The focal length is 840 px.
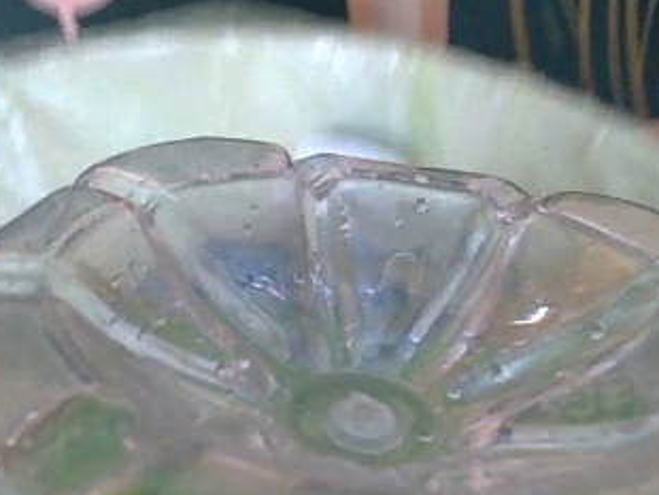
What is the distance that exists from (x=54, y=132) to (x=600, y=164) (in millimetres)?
140

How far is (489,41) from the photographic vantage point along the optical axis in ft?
1.271

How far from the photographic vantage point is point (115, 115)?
0.728 ft

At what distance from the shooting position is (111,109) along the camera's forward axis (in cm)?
22.0

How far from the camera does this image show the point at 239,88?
0.708ft

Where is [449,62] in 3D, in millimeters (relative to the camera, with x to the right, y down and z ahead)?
(27, -43, 196)

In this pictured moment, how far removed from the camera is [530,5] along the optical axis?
14.81 inches

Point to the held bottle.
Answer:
(341, 442)

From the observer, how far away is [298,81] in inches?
8.29

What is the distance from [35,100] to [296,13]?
0.173m

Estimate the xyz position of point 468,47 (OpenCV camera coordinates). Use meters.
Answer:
(0.063, -0.091, 0.389)

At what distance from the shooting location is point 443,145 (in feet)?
0.694

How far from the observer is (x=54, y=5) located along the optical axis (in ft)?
1.122
